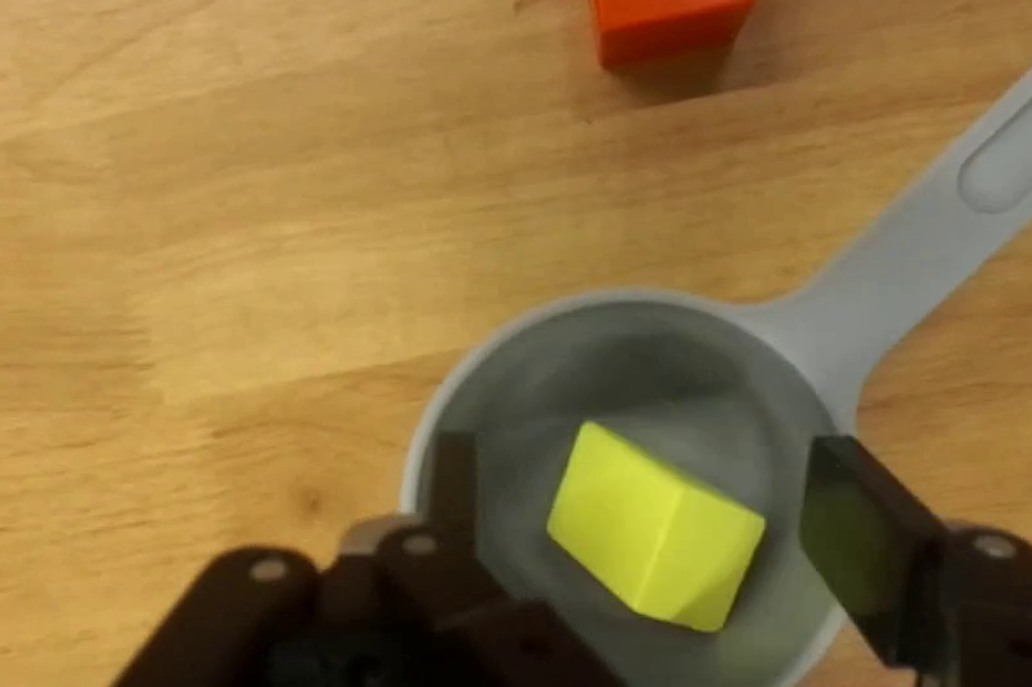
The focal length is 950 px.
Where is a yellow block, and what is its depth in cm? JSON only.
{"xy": [655, 534], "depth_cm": 18.0}
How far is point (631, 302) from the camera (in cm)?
17.5
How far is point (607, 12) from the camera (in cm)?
19.9
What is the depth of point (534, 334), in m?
0.181
